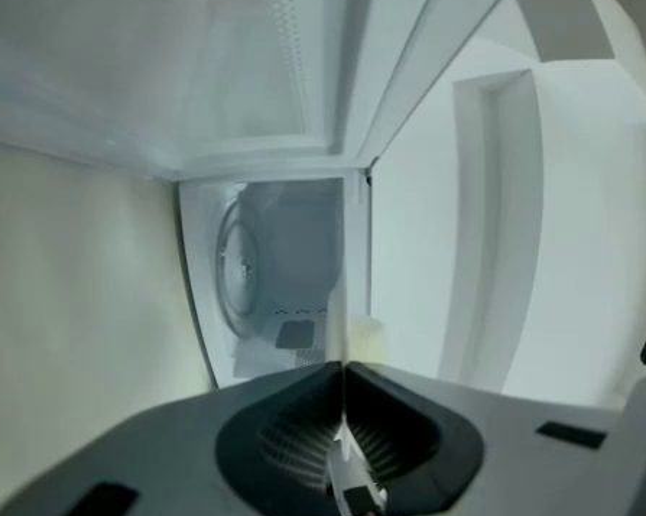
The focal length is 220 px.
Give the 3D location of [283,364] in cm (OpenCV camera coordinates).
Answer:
(-6.2, 16.4, 31.7)

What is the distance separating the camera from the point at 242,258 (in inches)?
14.91

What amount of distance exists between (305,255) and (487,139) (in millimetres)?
608

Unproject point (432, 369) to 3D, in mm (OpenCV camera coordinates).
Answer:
(366, 385, 640)

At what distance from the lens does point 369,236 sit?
0.829ft

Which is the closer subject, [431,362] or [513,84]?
[513,84]

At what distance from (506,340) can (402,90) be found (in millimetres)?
705

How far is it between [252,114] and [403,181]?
18.43 inches

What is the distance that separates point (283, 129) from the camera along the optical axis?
151 millimetres

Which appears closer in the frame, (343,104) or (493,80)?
(343,104)

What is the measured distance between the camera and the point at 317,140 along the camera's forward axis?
0.544 feet

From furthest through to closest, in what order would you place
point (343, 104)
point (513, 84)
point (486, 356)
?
point (486, 356)
point (513, 84)
point (343, 104)

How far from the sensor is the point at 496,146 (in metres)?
0.477

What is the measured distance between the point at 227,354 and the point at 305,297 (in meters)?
0.237

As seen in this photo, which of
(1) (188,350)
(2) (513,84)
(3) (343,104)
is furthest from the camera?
(2) (513,84)

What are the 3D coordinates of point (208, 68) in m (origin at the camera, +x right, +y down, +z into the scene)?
(-0.060, -0.095, 0.084)

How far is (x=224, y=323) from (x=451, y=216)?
58.2cm

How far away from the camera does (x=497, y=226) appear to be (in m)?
0.525

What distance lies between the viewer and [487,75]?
37.3 cm

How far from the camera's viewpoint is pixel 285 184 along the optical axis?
455mm

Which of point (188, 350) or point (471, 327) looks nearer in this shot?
point (188, 350)

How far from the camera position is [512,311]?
1.528ft

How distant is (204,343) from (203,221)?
18.2 centimetres
